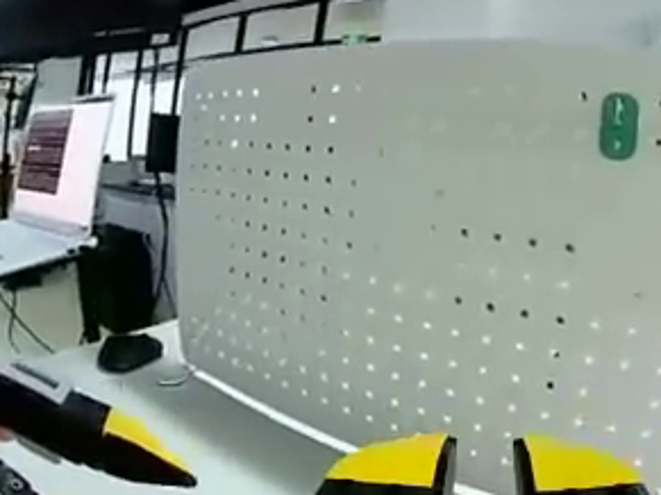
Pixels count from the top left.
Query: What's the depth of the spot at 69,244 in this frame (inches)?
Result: It's roughly 28.4 in from the lens.
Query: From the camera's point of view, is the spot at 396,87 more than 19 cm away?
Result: yes
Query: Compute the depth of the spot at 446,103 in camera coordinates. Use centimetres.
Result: Estimated at 33.1 cm.
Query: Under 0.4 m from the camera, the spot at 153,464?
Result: yes
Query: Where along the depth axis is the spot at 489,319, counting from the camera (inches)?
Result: It's 13.1 in away.
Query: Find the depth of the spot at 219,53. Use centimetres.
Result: I'd estimate 494.7 cm.
